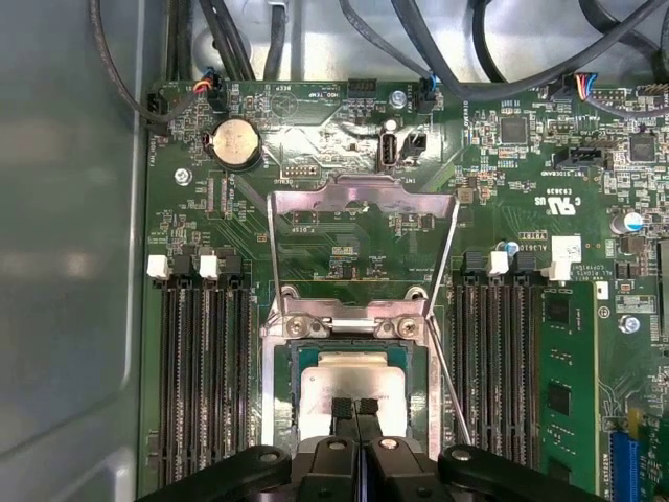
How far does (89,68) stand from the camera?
0.467 ft

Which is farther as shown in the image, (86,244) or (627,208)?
(627,208)

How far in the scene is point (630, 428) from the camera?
169 millimetres

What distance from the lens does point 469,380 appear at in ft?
0.575

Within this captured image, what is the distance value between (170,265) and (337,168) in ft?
0.273

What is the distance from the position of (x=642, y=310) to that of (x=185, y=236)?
202 millimetres

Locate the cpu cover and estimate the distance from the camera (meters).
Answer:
[361, 195], 0.173 meters

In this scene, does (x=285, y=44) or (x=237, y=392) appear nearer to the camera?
(x=237, y=392)

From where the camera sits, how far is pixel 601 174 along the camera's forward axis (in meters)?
0.183

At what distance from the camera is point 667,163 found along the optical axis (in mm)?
184

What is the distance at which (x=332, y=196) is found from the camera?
0.173 m

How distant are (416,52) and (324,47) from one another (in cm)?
4.5

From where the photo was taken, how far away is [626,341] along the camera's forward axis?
0.178 metres

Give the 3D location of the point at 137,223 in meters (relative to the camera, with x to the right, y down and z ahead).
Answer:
(-0.083, -0.014, 0.177)

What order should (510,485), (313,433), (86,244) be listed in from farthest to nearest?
(313,433) → (86,244) → (510,485)

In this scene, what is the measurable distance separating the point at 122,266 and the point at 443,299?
0.134m

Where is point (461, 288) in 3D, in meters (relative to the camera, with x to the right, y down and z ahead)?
(0.055, 0.014, 0.177)

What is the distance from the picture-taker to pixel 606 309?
0.588 ft
